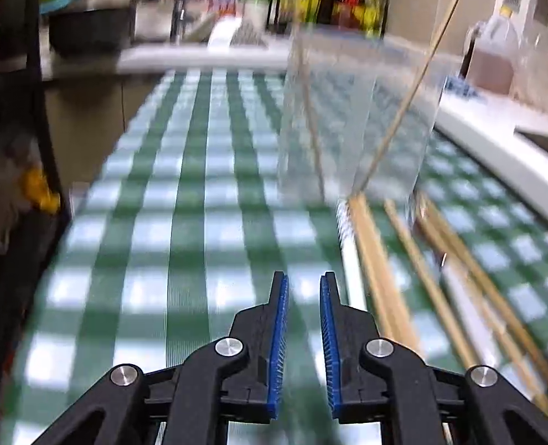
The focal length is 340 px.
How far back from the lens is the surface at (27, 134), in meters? 0.661m
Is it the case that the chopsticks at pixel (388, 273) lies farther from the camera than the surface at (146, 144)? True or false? false
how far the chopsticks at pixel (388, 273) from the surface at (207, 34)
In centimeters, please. 86.3cm
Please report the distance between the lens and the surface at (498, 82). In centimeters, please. 70.9cm
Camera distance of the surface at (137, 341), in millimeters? 182mm
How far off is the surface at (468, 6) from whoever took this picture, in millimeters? 733mm
